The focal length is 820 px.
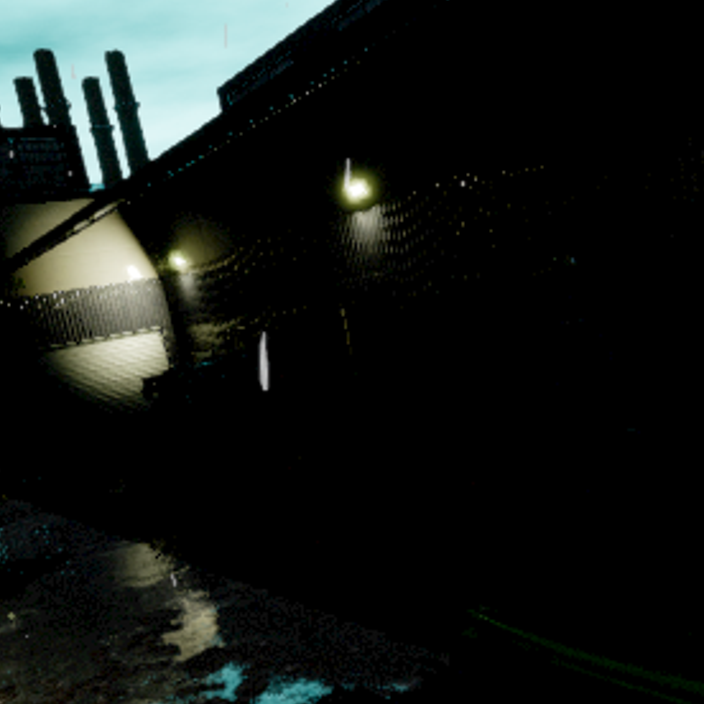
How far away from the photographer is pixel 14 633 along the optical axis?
10.5 meters

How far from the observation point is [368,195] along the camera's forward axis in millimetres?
17285

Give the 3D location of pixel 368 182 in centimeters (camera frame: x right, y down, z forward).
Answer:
(34, -328, 1719)

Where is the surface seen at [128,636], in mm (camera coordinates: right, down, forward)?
(-2736, 3509, 9606)

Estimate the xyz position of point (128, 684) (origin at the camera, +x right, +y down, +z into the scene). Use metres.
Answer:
(-2.34, 3.51, 8.15)

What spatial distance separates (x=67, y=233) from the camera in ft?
46.4

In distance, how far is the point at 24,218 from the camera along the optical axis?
24.3 metres

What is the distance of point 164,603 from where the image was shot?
34.9 feet

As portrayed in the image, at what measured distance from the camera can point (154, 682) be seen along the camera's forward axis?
809cm

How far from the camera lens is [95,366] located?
25230mm

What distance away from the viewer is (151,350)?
26290mm

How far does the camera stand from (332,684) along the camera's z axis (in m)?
7.27
